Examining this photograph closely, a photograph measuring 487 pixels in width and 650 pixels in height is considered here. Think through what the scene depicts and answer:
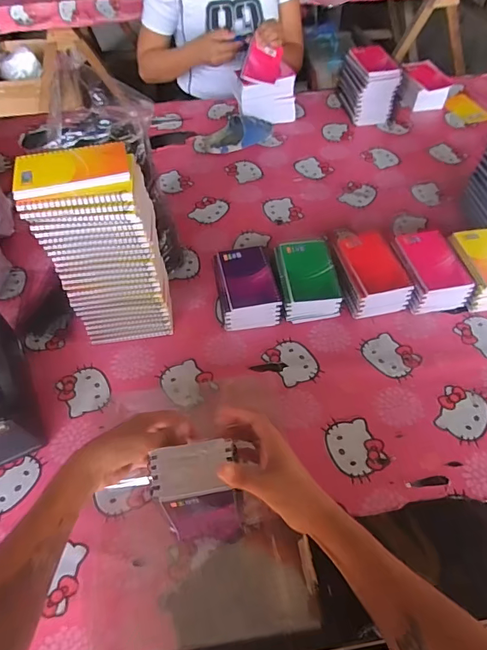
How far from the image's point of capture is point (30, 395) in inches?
25.64

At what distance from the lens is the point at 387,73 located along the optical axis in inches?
40.84

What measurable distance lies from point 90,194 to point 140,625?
49.2 centimetres

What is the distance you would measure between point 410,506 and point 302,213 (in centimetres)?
59.5

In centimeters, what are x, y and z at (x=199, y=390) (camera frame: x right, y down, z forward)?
(-6.7, 9.9, 66.7)

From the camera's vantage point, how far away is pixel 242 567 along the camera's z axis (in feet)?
1.73

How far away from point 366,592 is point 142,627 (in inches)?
10.25

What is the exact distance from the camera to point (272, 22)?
1.06m

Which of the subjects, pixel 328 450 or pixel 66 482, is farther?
pixel 328 450

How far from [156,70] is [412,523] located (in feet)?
4.28

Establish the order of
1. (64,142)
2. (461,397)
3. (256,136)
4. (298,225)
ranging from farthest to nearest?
(256,136)
(298,225)
(461,397)
(64,142)

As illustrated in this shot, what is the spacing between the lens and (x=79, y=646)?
0.48 m

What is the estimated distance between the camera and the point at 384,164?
3.379 feet

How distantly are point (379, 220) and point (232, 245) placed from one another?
30.6 cm

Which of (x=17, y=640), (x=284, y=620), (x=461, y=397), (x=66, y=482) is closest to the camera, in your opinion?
(x=17, y=640)

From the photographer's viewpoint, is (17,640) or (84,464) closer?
(17,640)

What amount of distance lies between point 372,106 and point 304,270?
23.97 inches

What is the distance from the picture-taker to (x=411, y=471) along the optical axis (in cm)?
59.1

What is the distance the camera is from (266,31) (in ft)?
3.51

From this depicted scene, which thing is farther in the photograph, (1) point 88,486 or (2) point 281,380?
(2) point 281,380

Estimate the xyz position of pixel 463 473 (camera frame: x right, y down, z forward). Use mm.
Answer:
(293, 198, 587)

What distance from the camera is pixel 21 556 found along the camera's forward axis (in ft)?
1.25

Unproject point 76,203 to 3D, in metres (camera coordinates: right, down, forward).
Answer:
(-0.194, -0.141, 0.510)
